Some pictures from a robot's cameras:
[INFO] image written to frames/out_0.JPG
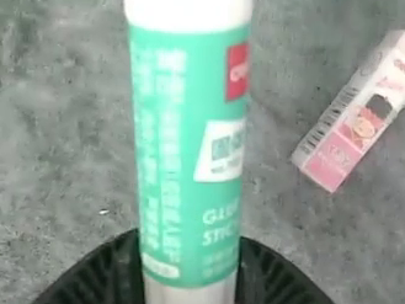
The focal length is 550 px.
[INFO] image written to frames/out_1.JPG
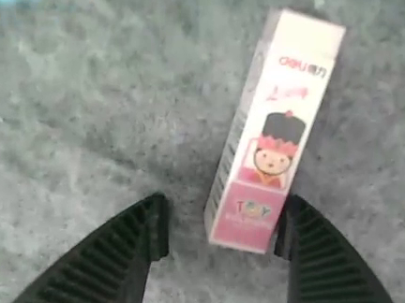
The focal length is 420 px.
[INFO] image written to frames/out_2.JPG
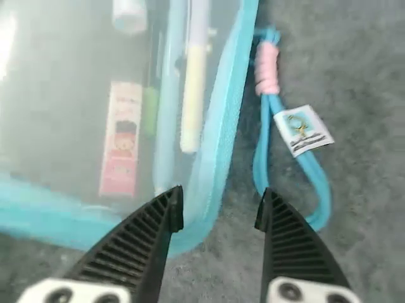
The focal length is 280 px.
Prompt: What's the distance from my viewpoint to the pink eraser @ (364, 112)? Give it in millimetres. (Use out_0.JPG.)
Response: Looks like 187 mm.

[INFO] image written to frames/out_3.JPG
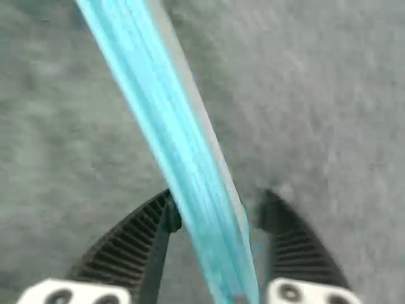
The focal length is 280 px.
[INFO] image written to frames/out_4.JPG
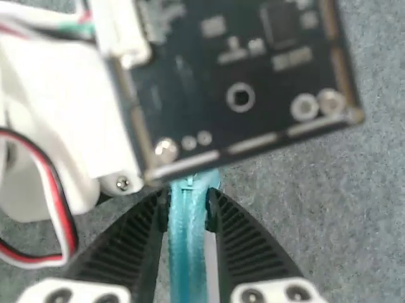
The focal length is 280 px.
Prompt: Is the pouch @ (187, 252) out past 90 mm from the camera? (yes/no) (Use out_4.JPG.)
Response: Yes.

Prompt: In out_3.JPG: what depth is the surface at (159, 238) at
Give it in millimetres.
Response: 99 mm.

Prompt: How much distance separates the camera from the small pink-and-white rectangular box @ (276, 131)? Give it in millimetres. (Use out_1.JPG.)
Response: Close to 100 mm.

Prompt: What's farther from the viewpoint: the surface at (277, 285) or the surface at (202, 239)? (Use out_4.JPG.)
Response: The surface at (202, 239), I'd say.

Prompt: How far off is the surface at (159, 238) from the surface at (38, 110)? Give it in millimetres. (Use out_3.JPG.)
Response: Estimated: 144 mm.

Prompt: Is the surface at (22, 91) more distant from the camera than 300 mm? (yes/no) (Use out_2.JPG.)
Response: No.

